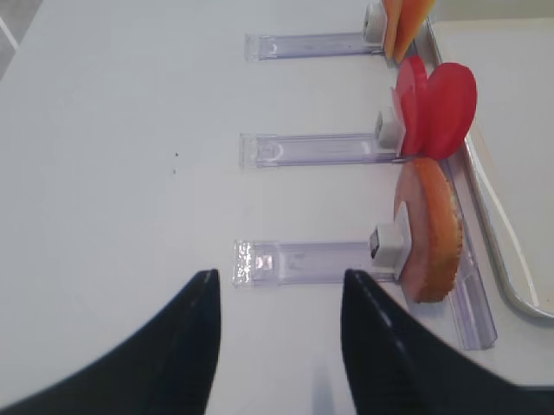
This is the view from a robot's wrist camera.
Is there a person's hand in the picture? No, there isn't.
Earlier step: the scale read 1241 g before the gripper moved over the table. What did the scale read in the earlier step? 1241 g
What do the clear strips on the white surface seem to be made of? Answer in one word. Plastic
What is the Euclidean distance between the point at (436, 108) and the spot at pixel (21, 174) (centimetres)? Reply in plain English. Straight-line distance, the point at (436, 108) to the spot at pixel (21, 174): 38.0 cm.
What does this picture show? A dark two-fingered gripper is above a white surface with clear strips, to which red, orange and brownish-orange pieces are attached by white blocks, next to part of a pale tray-like object.
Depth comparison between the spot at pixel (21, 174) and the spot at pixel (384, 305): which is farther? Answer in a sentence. Checking the spot at pixel (21, 174) against the spot at pixel (384, 305), the farther from the camera turns out to be the spot at pixel (21, 174).
